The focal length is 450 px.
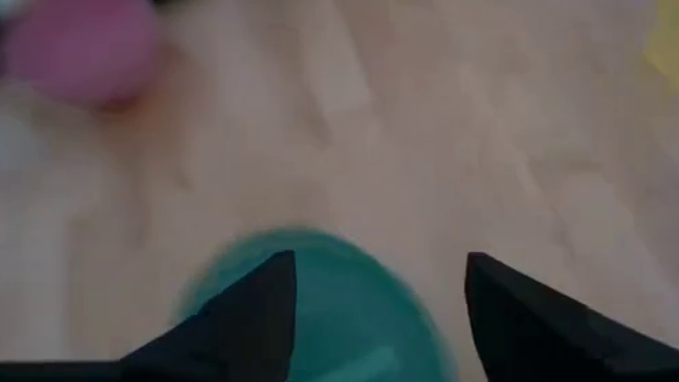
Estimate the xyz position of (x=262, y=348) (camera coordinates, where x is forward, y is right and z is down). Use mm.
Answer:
(72, -12, 25)

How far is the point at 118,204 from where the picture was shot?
40.0cm

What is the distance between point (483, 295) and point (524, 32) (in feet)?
1.122

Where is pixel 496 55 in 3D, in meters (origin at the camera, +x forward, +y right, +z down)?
(0.368, 0.129, -0.111)

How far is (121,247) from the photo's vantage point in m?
0.381

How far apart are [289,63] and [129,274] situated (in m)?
0.234

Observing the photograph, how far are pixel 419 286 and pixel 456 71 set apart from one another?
0.181 metres

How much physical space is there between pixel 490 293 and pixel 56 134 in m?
0.499

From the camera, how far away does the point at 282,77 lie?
41.3 cm

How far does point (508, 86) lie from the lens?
353 mm

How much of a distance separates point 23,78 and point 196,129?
0.523 feet

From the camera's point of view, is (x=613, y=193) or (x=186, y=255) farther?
(x=186, y=255)

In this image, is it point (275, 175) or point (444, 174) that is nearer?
point (444, 174)

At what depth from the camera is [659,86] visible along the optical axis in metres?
0.324

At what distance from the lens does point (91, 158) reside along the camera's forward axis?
0.431 meters

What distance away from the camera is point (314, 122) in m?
0.384

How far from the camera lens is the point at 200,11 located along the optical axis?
1.571 ft

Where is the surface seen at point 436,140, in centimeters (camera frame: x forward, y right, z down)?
(35.0, 7.5, -3.9)

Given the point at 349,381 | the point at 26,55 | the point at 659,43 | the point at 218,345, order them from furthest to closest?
1. the point at 26,55
2. the point at 659,43
3. the point at 349,381
4. the point at 218,345

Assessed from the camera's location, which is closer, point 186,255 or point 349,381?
point 349,381

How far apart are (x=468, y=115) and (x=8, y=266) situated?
430 mm

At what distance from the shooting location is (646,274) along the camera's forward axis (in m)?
0.278

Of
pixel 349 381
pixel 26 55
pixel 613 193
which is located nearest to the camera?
pixel 349 381
